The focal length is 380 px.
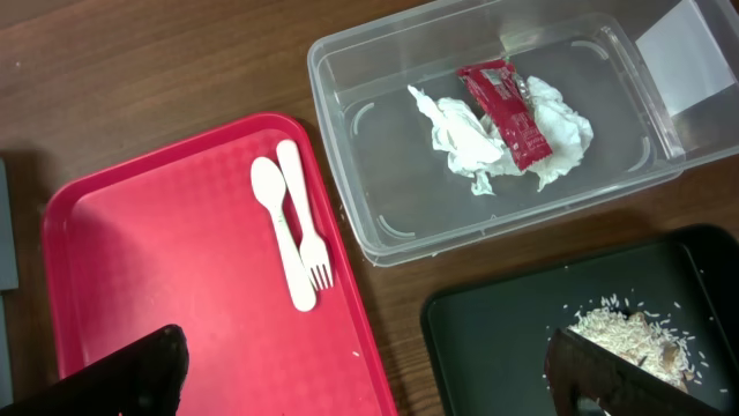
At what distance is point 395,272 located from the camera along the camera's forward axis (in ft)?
1.19

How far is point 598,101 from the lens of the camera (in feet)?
1.23

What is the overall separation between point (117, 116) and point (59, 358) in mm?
262

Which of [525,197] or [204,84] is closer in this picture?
[525,197]

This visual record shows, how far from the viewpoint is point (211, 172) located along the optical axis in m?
0.40

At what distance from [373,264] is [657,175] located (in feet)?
0.82

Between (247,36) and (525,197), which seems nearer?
(525,197)

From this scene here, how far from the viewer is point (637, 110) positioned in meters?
0.37

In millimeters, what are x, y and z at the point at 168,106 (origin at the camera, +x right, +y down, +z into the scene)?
(-226, -114, 424)

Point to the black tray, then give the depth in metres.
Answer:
(497, 336), 0.341 metres

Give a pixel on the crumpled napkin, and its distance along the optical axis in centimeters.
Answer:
[462, 133], 34.3 centimeters

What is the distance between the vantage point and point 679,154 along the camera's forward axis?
34.8cm

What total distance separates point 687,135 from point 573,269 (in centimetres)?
15.5

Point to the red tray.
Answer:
(151, 266)

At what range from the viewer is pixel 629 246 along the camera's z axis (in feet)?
1.12

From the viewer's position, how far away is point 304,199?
0.37 metres

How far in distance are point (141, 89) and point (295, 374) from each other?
1.188ft

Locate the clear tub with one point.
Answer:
(381, 220)

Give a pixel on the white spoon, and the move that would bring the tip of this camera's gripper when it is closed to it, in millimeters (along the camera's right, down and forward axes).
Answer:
(278, 220), offset (-86, -22, 274)

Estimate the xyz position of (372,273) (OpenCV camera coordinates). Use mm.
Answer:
(6, 65, 364)

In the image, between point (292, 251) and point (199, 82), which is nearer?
point (292, 251)

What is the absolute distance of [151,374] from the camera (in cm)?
8.0

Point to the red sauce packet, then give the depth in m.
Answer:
[505, 110], 0.340 m
